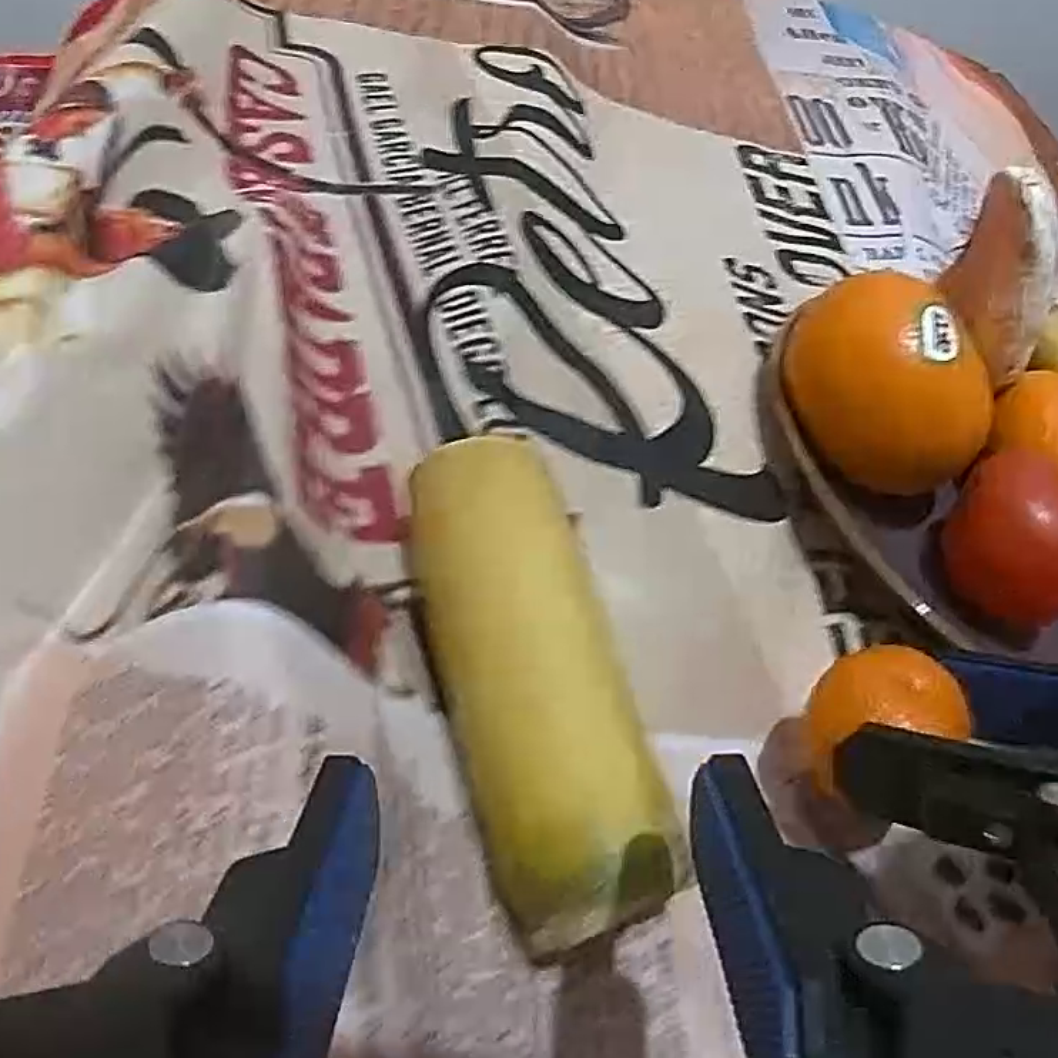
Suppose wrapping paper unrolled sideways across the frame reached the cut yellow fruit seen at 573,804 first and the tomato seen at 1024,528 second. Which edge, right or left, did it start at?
Left.
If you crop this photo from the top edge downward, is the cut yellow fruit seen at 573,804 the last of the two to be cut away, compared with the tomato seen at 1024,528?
Yes.
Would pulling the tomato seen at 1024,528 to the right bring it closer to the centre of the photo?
No.
